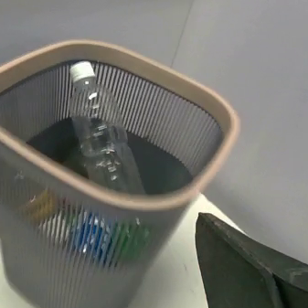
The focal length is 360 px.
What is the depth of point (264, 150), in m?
0.665
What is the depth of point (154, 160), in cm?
53.5
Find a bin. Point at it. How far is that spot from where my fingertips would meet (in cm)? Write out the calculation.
Where the fingertips would meet: pixel (93, 219), depth ≈ 14.9 cm
Bin: pixel (60, 297), depth ≈ 44.6 cm
Forward = object depth - fingertip depth = 44.6 - 14.9 = 29.7 cm
Right of the fingertips ≈ -5.1 cm
Down from the fingertips ≈ 13.1 cm
Total distance = √(forward² + right² + down²) = √(29.7² + (-5.1)² + 13.1²) = 32.9 cm
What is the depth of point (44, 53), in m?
0.425
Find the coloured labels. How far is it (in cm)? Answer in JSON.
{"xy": [93, 237], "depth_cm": 32.9}
